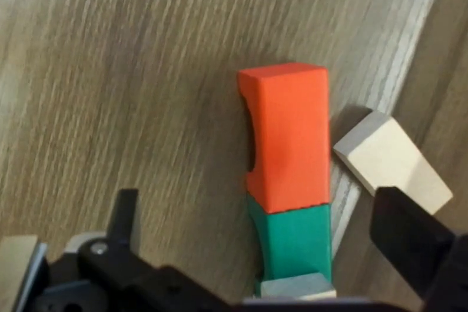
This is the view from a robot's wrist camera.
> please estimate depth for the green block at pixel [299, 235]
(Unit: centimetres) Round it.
About 19 cm
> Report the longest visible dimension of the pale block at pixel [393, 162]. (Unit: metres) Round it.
About 0.06 m
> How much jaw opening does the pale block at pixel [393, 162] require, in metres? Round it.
About 0.03 m
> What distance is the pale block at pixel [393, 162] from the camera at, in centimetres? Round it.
About 21 cm
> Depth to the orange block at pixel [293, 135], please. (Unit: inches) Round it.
About 7 in
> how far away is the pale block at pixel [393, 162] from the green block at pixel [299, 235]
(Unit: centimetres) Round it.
About 6 cm
